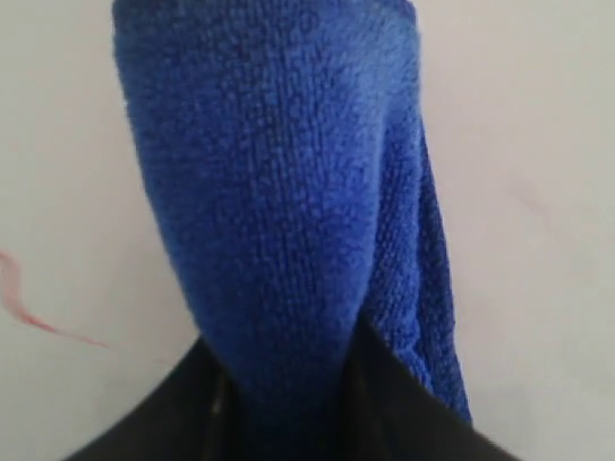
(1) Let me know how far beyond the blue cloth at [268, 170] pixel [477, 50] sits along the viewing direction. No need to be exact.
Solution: approx. 7 cm
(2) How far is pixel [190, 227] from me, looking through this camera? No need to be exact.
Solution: approx. 8 cm
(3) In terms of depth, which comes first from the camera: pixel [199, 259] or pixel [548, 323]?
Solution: pixel [199, 259]
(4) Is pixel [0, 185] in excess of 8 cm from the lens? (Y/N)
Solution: Y
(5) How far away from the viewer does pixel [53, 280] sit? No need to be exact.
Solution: approx. 15 cm
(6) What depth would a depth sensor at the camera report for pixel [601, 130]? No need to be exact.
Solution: approx. 15 cm
